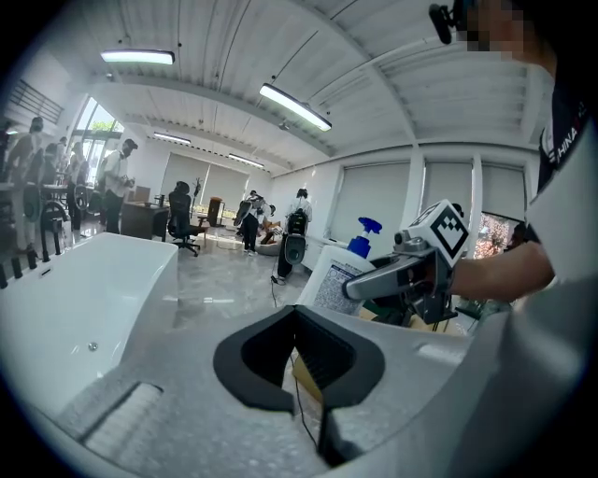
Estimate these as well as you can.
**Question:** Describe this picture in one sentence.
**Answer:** A fisheye view from a gripper shows its dark jaws in front, another gripper holding a white pump bottle with a blue top, a white bathtub on the left, and people standing around a large bright room.

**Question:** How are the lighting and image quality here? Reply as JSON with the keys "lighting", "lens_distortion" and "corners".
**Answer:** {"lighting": "bright indoor light from ceiling lamps and windows", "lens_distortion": "strong fisheye curve", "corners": "dark"}

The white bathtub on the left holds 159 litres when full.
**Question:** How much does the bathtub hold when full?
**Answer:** 159 litres

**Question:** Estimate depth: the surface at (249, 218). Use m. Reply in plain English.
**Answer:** It's 2.77 m away.

